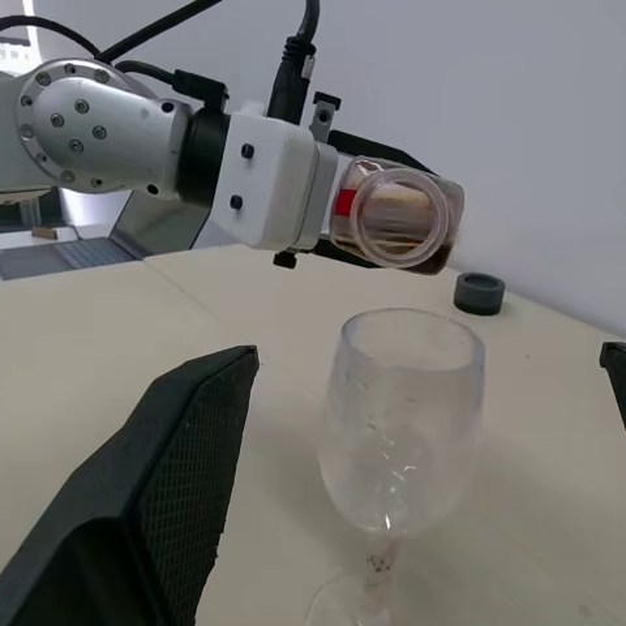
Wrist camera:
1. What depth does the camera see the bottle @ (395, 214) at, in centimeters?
Approximately 19.9 centimeters.
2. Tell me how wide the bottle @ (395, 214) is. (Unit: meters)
Just about 0.049 meters.
